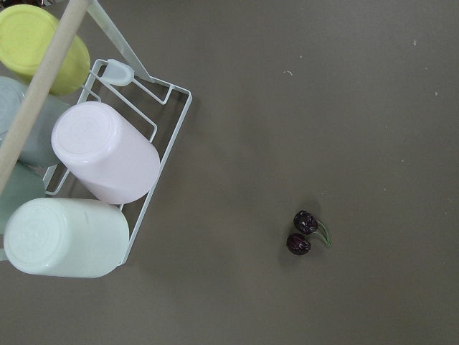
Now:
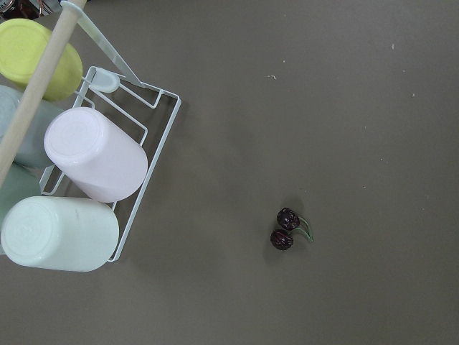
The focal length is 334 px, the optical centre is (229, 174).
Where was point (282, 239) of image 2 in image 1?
[300, 244]
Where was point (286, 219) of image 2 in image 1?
[304, 223]
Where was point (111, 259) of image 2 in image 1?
[119, 264]
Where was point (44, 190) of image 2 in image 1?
[47, 189]
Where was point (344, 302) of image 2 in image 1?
[363, 310]
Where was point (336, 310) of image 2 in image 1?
[354, 319]
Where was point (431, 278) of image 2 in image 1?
[454, 285]
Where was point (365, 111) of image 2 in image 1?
[385, 110]
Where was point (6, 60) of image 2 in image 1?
[9, 50]
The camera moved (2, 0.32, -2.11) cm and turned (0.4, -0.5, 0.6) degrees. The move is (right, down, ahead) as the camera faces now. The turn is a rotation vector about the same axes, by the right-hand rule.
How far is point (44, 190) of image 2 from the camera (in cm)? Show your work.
Match in image 1: (47, 189)
Lens distortion: small
With the camera's turn undone = (47, 189) rotated by (-0.4, 0.5, -0.6) degrees = (51, 193)
Disparity in x = 51 - 44 = 7 px, too small to triangulate
Depth by eye: about 43.6 cm
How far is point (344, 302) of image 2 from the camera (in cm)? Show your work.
Match in image 1: (363, 310)
Lens distortion: small
With the camera's turn undone = (363, 310) rotated by (-0.4, 0.5, -0.6) degrees = (368, 312)
Disparity in x = 368 - 344 = 24 px
Pixels from centre = 368 - 229 = 139 px
Depth = (focal length * move right - pixels from centre * move ahead) / disparity = (334 * 2 - 139 * (-2.11)) / 24 = (668 - (-293.29)) / 24 = 961.29 / 24 = 40.1 cm
